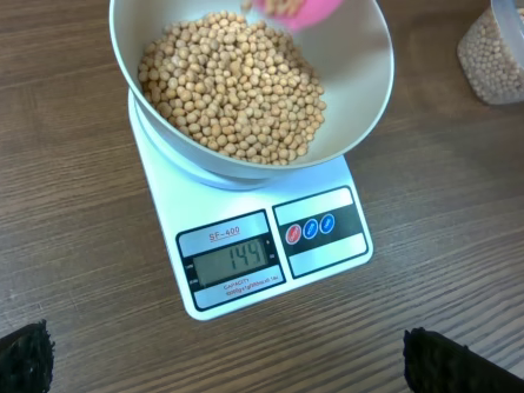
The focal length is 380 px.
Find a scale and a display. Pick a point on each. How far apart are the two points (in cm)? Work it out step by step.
Scale: pixel (264, 235), depth: about 27.5 cm
Display: pixel (221, 264), depth: about 26.5 cm
Gap across the image: about 3.5 cm
Depth gap = 27.5 - 26.5 = 1.0 cm
Straight-line distance = sqrt(gap across the image^2 + depth gap^2) = sqrt(3.5^2 + 1.0^2) = 3.6 cm
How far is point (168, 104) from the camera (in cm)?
23.8
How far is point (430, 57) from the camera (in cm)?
38.0
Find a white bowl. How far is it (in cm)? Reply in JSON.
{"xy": [347, 51], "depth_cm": 26.3}
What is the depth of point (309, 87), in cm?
27.5
